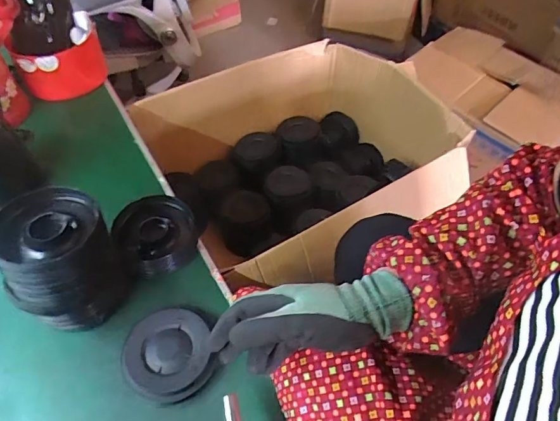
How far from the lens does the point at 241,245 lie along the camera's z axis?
107.1 centimetres

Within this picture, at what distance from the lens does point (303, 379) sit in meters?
0.46

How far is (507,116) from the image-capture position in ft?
4.88

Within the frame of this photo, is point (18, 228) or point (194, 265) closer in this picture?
point (18, 228)

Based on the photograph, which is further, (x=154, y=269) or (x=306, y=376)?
(x=154, y=269)

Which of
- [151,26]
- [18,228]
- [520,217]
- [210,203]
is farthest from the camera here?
[151,26]

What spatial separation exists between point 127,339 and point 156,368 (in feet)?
0.19

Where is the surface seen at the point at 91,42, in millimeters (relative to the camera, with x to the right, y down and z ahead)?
(-375, -334, 854)

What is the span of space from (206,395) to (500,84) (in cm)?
151.8

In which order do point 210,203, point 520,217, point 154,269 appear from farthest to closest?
point 210,203
point 154,269
point 520,217

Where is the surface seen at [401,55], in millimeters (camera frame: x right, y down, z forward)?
(668, -853, 2365)

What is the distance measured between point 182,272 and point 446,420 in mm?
393

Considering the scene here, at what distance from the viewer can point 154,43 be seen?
1.49 meters

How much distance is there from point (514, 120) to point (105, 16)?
1.39 metres

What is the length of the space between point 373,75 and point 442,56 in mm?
669

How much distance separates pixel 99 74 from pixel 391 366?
2.729ft

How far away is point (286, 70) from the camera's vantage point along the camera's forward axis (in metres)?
1.11

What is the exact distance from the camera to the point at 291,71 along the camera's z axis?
3.702ft

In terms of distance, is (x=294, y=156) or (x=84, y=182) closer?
(x=84, y=182)

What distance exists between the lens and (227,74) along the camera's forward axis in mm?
1017

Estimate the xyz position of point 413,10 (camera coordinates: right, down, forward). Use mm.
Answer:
(651, -971, 2087)

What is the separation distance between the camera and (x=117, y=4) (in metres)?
1.28

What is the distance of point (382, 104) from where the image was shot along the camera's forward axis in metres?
1.18
